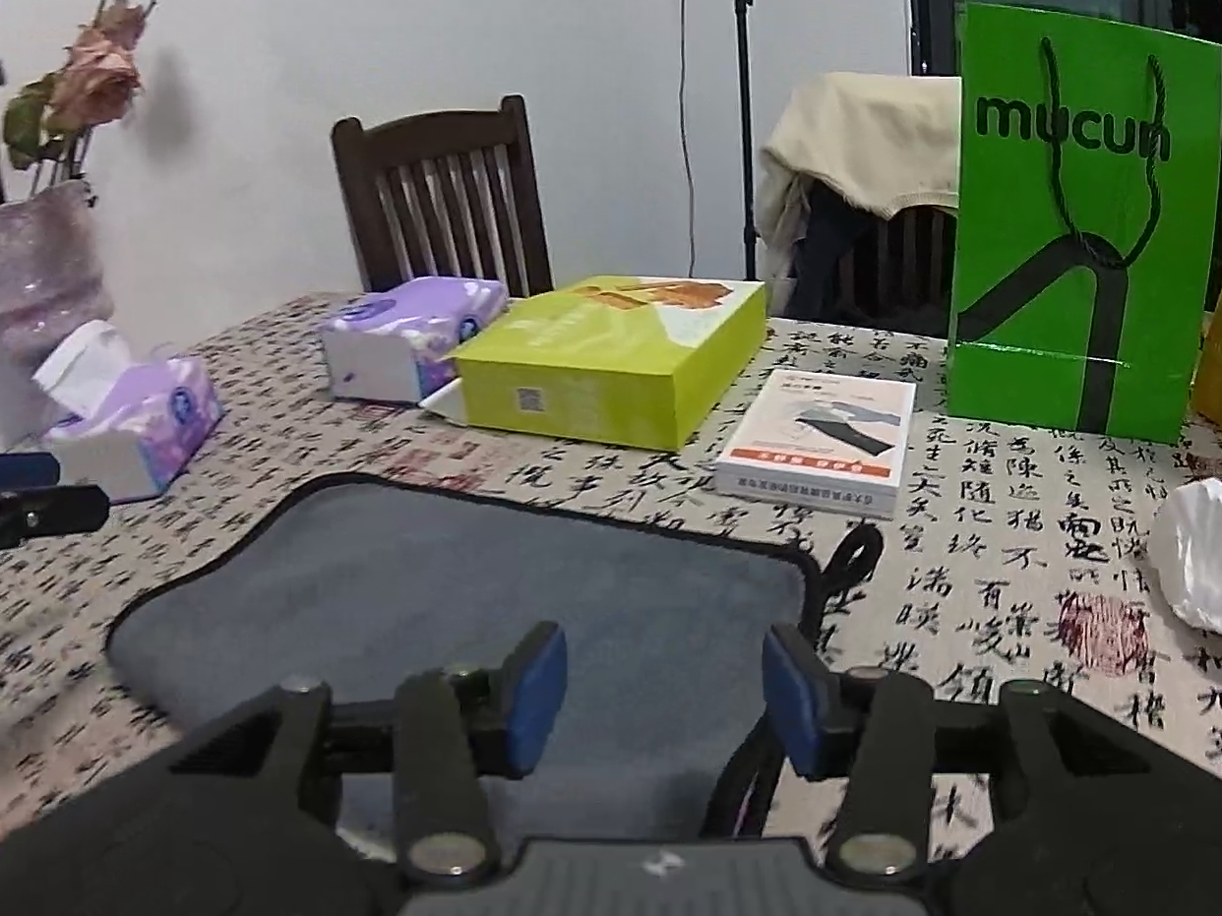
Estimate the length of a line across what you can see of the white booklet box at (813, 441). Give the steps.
Physical size ≈ 9.5 cm
Edges: (735, 433), (906, 451)
Apparent size = √((906 − 735)² + (451 − 433)²) = 172 px
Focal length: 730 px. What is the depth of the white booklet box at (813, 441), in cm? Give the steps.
Depth = focal length × physical size / apparent size = 730 × 9.5 / 172 = 40.3 cm
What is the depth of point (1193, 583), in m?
0.263
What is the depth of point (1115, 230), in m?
0.371
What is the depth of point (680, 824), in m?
0.179
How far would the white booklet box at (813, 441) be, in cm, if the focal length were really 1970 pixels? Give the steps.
Depth = focal length × physical size / apparent size = 1970 × 9.5 / 172 = 108.8 cm
